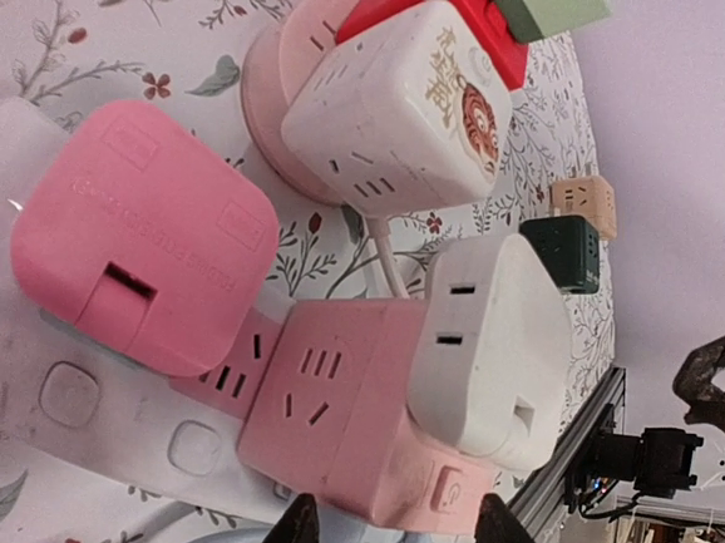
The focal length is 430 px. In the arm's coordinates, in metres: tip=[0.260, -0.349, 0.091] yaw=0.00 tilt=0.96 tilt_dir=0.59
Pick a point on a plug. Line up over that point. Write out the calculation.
Plug: at (486, 391)
Spot straight below the gripper: (399, 516)
Offset right in the image ≈ 0.011 m
Offset up in the image ≈ 0.031 m
Image right, in the arm's axes = (cos(yaw), sin(yaw)) = (cos(0.00), sin(0.00)) = (1.000, 0.000)
Image up, in the arm's axes = (-sin(yaw), cos(yaw)) = (0.000, 1.000)
Move = offset right × image right + offset up × image up = 0.011 × (1.000, 0.000) + 0.031 × (0.000, 1.000) = (0.011, 0.031) m
New position = tip + move = (0.260, -0.349) + (0.011, 0.031) = (0.271, -0.318) m
Length of the move = √(0.011² + 0.031²) = 0.033 m
Already lined up (within 0.02 m)? 0.033 ≥ 0.02, so no
